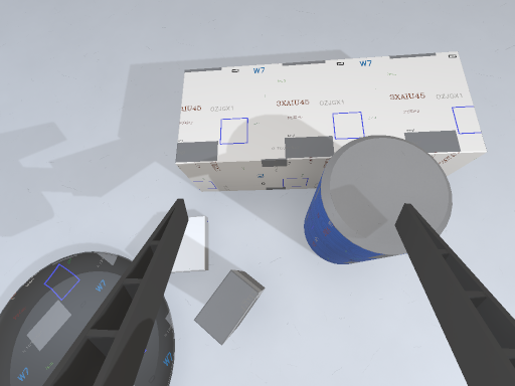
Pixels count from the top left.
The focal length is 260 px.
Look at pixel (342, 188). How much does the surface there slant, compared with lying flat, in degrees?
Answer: 0°
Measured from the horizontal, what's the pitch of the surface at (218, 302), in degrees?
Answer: 0°
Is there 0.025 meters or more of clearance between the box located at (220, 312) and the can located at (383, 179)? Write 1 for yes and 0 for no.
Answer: 1
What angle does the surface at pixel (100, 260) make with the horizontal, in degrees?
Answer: 27°
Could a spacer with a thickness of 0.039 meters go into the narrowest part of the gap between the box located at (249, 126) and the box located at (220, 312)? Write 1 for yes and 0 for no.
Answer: 1
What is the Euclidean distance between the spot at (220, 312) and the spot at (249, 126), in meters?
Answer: 0.137 meters
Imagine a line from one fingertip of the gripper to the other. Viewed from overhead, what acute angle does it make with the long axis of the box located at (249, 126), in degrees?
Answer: 2°
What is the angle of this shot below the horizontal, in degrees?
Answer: 72°
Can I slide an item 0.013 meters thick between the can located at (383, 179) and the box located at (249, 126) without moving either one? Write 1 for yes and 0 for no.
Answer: 0
